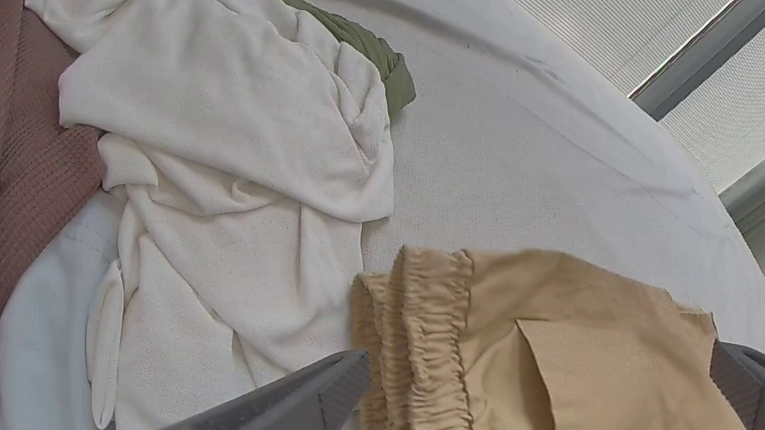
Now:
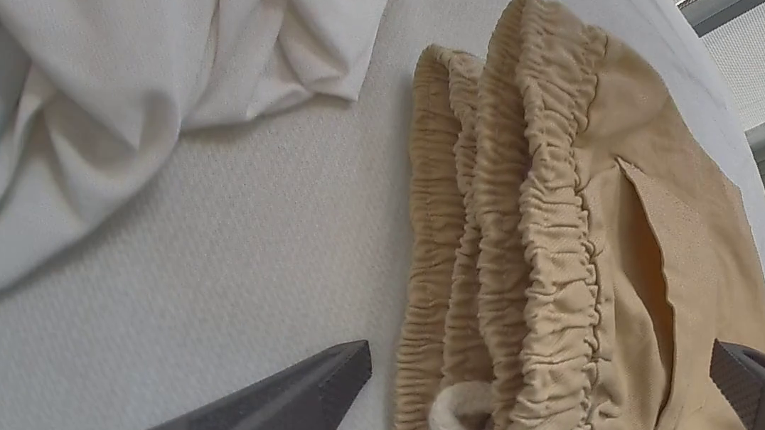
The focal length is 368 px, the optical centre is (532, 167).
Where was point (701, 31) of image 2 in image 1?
[661, 113]
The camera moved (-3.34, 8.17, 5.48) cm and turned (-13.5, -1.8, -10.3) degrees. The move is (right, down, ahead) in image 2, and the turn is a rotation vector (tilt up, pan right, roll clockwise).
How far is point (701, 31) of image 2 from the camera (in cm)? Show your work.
Same point in image 1: (661, 113)
Lens distortion: too large to triangulate
Estimated depth ≈ 127.6 cm
